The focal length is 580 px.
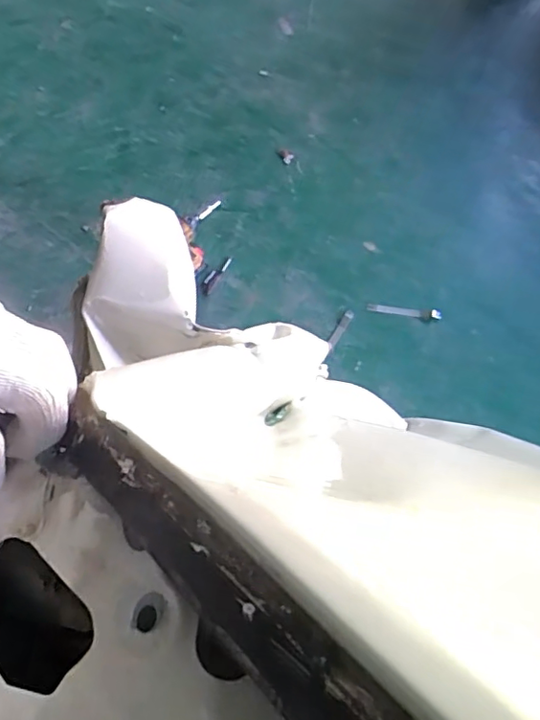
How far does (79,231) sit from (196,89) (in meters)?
0.699

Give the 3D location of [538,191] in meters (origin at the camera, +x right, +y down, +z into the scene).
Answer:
(0.871, -0.545, 1.867)

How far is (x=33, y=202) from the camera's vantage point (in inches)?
75.19

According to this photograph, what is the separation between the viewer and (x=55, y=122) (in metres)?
1.988

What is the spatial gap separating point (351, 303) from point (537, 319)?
534mm

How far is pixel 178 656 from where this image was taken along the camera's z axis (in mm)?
219

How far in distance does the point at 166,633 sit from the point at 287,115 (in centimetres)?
208.9

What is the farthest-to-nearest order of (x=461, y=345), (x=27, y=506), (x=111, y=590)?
(x=461, y=345) → (x=27, y=506) → (x=111, y=590)

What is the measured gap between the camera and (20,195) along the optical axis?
192.6 centimetres

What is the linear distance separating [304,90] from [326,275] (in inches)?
30.37

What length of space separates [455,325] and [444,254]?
0.249 m

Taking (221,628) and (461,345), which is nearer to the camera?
(221,628)

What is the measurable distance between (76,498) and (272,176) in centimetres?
183.2

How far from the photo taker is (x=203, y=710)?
0.209 metres

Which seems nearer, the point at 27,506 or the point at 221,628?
the point at 221,628

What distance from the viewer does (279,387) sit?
431mm

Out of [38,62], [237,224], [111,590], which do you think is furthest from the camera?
[38,62]

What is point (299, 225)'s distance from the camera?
1897mm

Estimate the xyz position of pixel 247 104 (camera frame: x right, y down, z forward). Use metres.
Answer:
(-0.082, -0.928, 2.092)

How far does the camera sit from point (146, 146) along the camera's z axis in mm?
1970

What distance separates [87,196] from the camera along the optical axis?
1869 mm

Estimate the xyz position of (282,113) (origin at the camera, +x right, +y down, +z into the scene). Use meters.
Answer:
(0.047, -0.887, 2.072)

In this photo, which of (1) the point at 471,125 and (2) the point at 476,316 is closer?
(2) the point at 476,316
